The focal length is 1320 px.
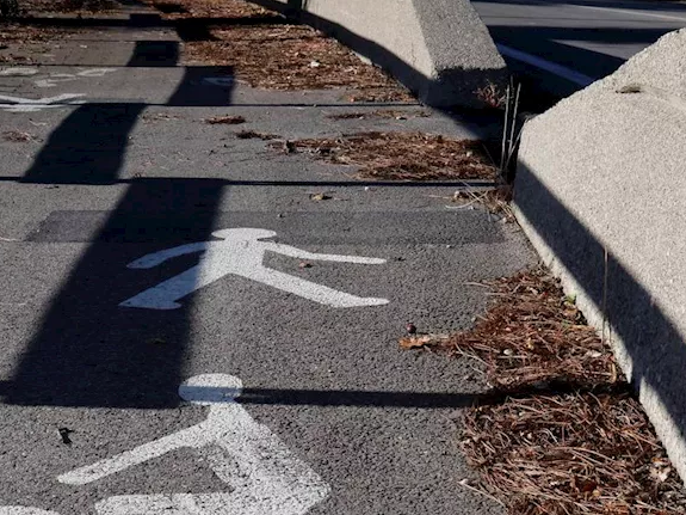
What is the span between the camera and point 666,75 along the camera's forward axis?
4041mm

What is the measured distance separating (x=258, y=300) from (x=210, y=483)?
137cm

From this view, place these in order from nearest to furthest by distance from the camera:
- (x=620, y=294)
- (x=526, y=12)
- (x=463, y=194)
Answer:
(x=620, y=294), (x=463, y=194), (x=526, y=12)

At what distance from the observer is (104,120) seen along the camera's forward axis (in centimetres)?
775

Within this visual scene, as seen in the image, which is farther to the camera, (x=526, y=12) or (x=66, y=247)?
(x=526, y=12)

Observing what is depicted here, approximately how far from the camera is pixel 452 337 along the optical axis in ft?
12.7

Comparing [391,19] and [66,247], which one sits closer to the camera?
[66,247]

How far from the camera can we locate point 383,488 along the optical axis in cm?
285

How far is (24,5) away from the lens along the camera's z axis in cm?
1891

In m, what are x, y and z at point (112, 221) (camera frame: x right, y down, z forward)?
(-0.91, -0.14, 5.15)

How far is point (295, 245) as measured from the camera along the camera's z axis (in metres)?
4.86

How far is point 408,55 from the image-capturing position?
900 centimetres

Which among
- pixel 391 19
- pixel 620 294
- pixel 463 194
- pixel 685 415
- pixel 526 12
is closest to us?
pixel 685 415

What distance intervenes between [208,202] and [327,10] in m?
8.13

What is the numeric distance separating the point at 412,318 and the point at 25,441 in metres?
1.44

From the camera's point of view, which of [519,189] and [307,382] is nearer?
[307,382]

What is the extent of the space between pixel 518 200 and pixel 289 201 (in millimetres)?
959

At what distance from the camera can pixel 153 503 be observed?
272 centimetres

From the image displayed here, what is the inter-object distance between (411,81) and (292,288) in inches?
191

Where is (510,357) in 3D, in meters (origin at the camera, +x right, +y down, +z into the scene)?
(0.45, 0.27, 3.69)

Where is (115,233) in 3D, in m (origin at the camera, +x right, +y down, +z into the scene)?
(-0.87, -0.09, 4.96)

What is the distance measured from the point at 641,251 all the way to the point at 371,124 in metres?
4.23

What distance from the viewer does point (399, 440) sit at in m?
3.11
